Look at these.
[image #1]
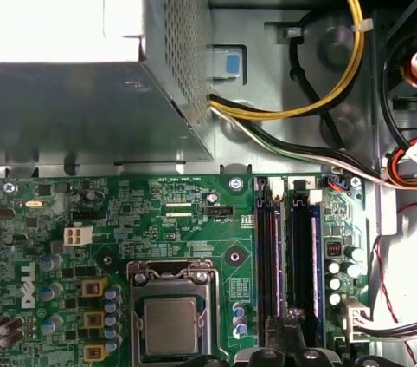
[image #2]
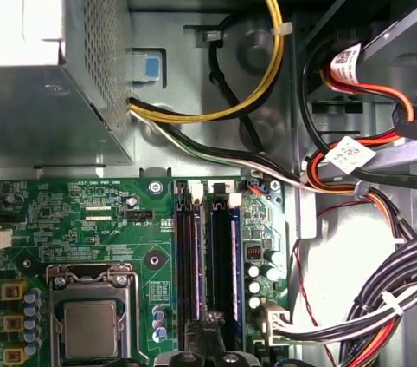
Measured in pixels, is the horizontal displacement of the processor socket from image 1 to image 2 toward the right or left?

Left.

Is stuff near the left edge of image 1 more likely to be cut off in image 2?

Yes.

